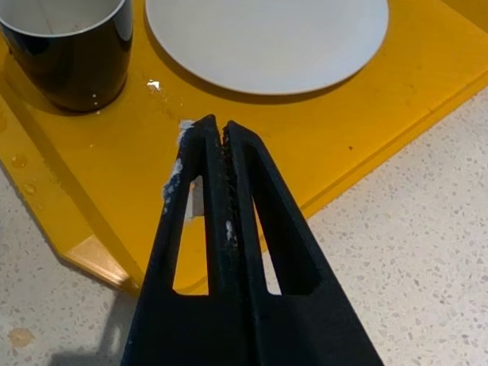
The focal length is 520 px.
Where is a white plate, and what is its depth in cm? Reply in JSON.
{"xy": [265, 4], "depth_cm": 45.1}
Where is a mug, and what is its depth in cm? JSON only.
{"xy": [61, 8], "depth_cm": 38.5}
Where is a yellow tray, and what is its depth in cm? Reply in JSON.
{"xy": [86, 161], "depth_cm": 37.8}
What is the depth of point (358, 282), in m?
0.33
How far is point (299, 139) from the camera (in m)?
0.39
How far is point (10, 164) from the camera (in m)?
0.35
